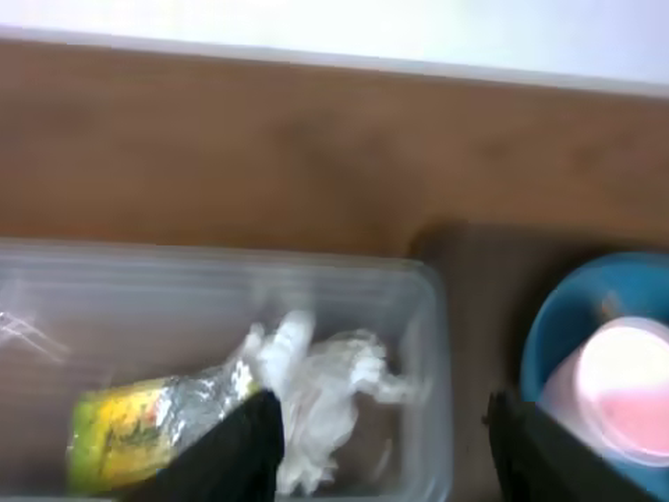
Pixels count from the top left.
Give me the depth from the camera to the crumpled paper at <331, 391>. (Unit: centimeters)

29.9 cm

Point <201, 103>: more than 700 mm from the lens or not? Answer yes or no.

no

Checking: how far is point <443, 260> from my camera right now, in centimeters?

37.3 cm

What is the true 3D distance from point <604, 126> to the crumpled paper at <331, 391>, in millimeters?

390 mm

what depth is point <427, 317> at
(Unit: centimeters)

26.2 cm

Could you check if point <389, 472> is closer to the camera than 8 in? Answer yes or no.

no

